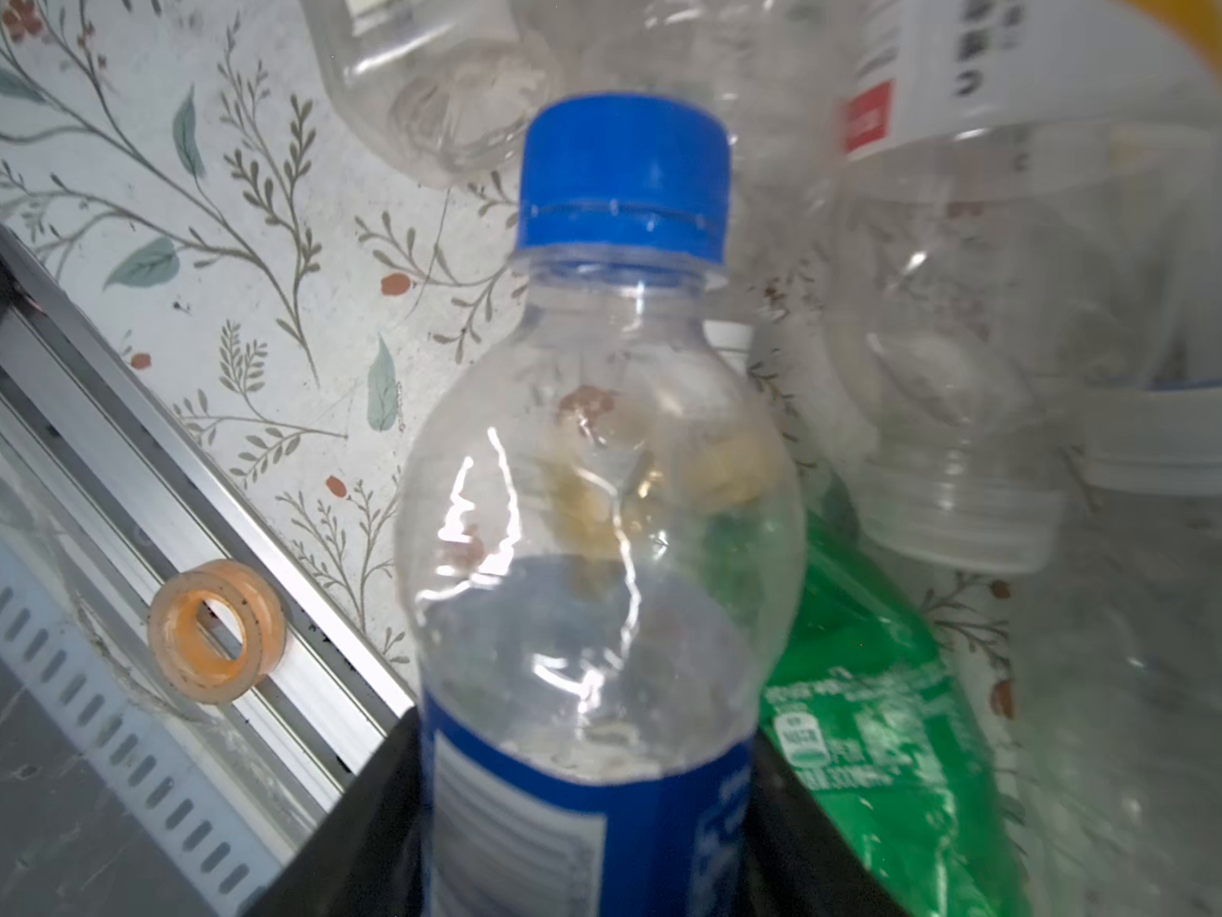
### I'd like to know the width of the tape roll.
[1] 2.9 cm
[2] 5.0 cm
[2]

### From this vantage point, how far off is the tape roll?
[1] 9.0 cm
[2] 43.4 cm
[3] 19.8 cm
[3]

